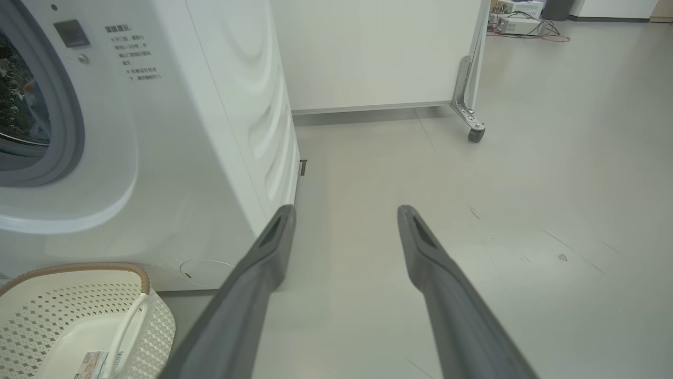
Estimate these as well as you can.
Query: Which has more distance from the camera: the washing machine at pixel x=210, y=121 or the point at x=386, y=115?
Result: the point at x=386, y=115
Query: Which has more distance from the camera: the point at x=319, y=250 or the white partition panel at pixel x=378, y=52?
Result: the white partition panel at pixel x=378, y=52
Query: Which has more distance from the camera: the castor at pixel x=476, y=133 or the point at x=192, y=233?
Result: the castor at pixel x=476, y=133
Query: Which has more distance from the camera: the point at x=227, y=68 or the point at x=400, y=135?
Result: the point at x=400, y=135
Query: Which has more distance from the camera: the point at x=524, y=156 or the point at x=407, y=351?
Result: the point at x=524, y=156
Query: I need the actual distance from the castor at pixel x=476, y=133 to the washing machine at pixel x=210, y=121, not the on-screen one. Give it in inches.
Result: about 34.7 inches
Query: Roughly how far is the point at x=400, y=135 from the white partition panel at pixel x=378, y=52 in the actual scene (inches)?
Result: about 11.6 inches
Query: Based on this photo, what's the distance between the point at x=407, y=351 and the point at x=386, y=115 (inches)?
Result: about 37.8 inches
